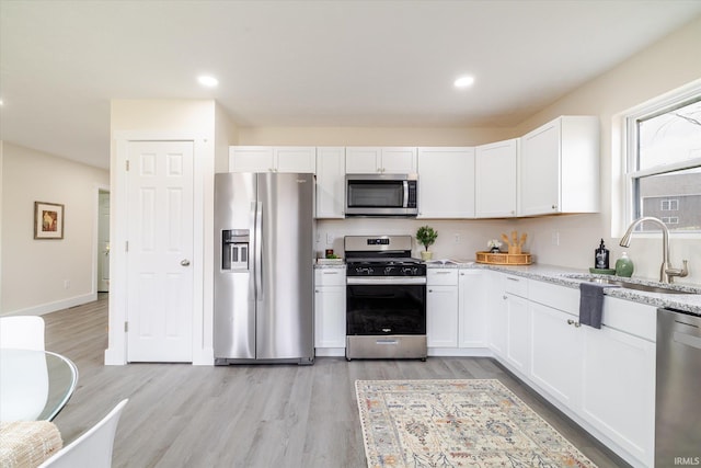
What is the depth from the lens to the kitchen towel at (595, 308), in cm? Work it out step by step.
Edge pixels: (595, 283), (595, 328)
True size parallel to the image plane ≈ 25.6 cm
Apparent size = 328 − 283 = 45 px
Focal length ≈ 310 px
Depth = focal length × true size / apparent size = 310 × 25.6 / 45 = 176.4 cm
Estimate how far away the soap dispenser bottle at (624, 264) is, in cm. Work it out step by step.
Edge pixels: (625, 251), (625, 277)
True size parallel to the image plane ≈ 18.0 cm
Apparent size = 277 − 251 = 26 px
Depth = focal length × true size / apparent size = 310 × 18.0 / 26 = 214.6 cm
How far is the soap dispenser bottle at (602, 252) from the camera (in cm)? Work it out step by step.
Edge pixels: (602, 239), (601, 269)
True size parallel to the image plane ≈ 23.4 cm
Apparent size = √((602 − 601)² + (269 − 239)²) = 30 px
Depth = focal length × true size / apparent size = 310 × 23.4 / 30 = 241.8 cm
